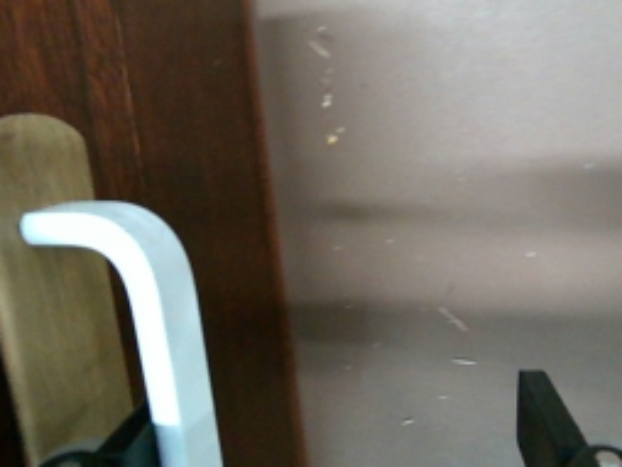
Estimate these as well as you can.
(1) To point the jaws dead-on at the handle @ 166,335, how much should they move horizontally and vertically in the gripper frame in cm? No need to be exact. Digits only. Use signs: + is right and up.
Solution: [-4, +3]
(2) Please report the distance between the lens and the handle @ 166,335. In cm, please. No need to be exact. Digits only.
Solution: 12
